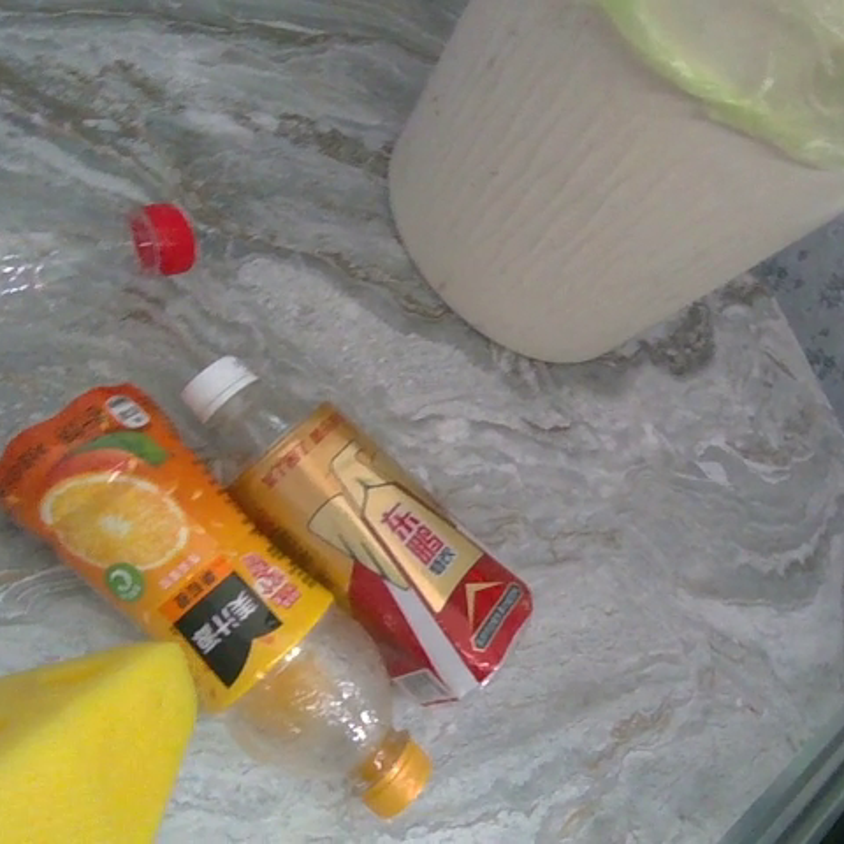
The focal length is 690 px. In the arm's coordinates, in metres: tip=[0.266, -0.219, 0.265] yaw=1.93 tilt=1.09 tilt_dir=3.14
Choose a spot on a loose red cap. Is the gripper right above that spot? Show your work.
Loose red cap: at (162, 238)
Where the gripper would land: (183, 772)
Error right in the image ~ -0.069 m
Error up in the image ~ 0.209 m
Image right, in the arm's axes = (cos(yaw), sin(yaw)) = (cos(1.93), sin(1.93)) = (-0.352, 0.936)
Image up, in the arm's axes = (-sin(yaw), cos(yaw)) = (-0.936, -0.352)
Move = error right * image right + error up * image up = -0.069 * (-0.352, 0.936) + 0.209 * (-0.936, -0.352) = (-0.171, -0.138) m
Goal = tip + move = (0.266, -0.219) + (-0.171, -0.138) = (0.095, -0.357) m
Length of the move = sqrt((-0.171)**2 + (-0.138)**2) = 0.220 m
Lined up (within 0.02 m)? 0.220 >= 0.02, so no
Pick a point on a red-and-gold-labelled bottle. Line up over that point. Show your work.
Red-and-gold-labelled bottle: at (394, 563)
Where the gripper would land: (183, 772)
Error right in the image ~ 0.053 m
Error up in the image ~ 0.078 m
Image right, in the arm's axes = (cos(yaw), sin(yaw)) = (cos(1.93), sin(1.93)) = (-0.352, 0.936)
Image up, in the arm's axes = (-sin(yaw), cos(yaw)) = (-0.936, -0.352)
Move = error right * image right + error up * image up = 0.053 * (-0.352, 0.936) + 0.078 * (-0.936, -0.352) = (-0.092, 0.022) m
Goal = tip + move = (0.266, -0.219) + (-0.092, 0.022) = (0.174, -0.197) m
Length of the move = sqrt((-0.092)**2 + 0.022**2) = 0.095 m
Lined up before moving (within 0.02 m)? 0.095 >= 0.02, so no
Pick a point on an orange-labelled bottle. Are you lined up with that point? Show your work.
Orange-labelled bottle: at (157, 554)
Where the gripper would land: (183, 772)
Error right in the image ~ -0.035 m
Error up in the image ~ 0.066 m
Image right, in the arm's axes = (cos(yaw), sin(yaw)) = (cos(1.93), sin(1.93)) = (-0.352, 0.936)
Image up, in the arm's axes = (-sin(yaw), cos(yaw)) = (-0.936, -0.352)
Move = error right * image right + error up * image up = -0.035 * (-0.352, 0.936) + 0.066 * (-0.936, -0.352) = (-0.049, -0.056) m
Goal = tip + move = (0.266, -0.219) + (-0.049, -0.056) = (0.217, -0.275) m
Length of the move = sqrt((-0.049)**2 + (-0.056)**2) = 0.074 m
Lined up (within 0.02 m)? 0.074 >= 0.02, so no
